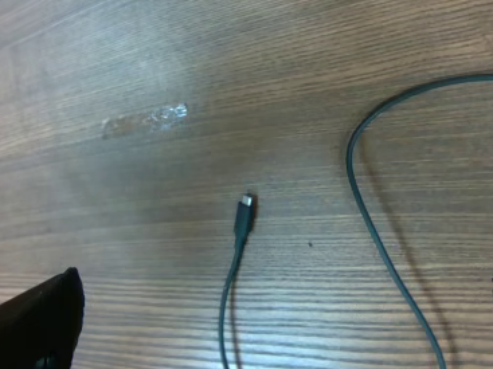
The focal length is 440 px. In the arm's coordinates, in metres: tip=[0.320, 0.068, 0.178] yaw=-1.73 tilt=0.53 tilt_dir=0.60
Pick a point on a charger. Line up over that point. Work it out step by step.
Charger: pixel (226, 287)
Going straight down, the gripper lands at: (409, 179)
Offset right in the picture: about -0.131 m
Offset up in the picture: about -0.089 m
Picture right, in the arm's axes = (cos(yaw), sin(yaw)) = (cos(-1.73), sin(-1.73)) = (-0.159, -0.987)
Picture up, in the arm's axes = (-sin(yaw), cos(yaw)) = (0.987, -0.159)
Move = offset right * picture right + offset up * picture up = -0.131 * (-0.159, -0.987) + (-0.089) * (0.987, -0.159) = (-0.067, 0.143) m
New position = tip + move = (0.320, 0.068) + (-0.067, 0.143) = (0.253, 0.211) m
Length of the move = sqrt((-0.067)^2 + 0.143^2) = 0.158 m
Lined up already (within 0.02 m)? 0.158 >= 0.02, so no
